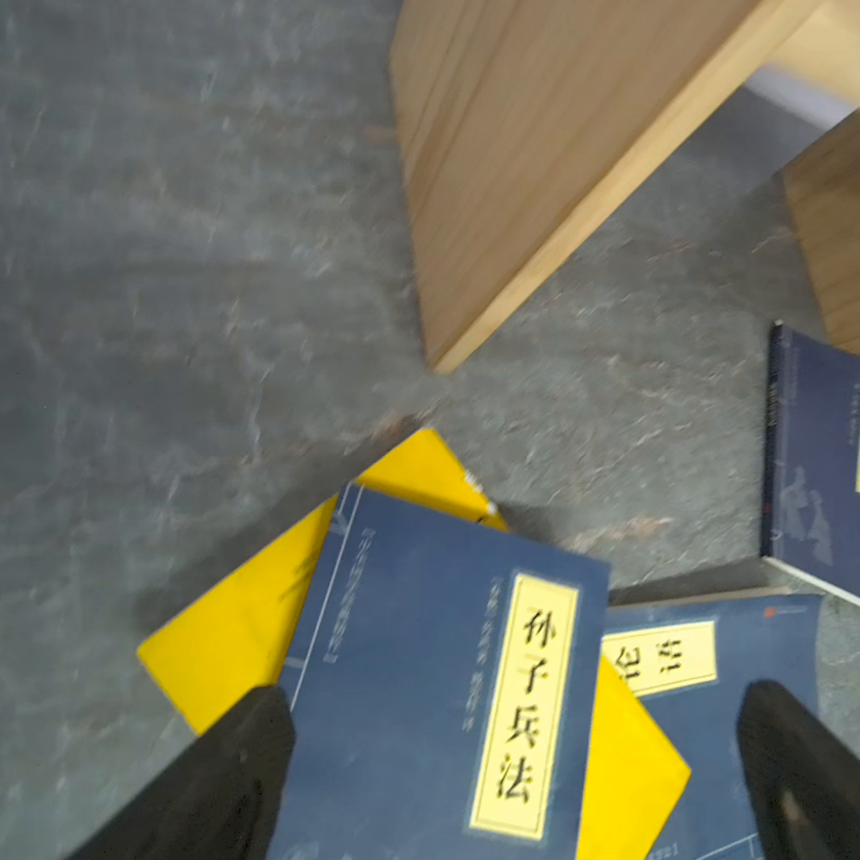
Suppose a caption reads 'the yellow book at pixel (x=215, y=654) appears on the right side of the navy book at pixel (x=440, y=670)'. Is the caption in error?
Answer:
Yes
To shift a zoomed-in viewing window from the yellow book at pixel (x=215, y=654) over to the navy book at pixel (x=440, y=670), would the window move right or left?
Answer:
Right
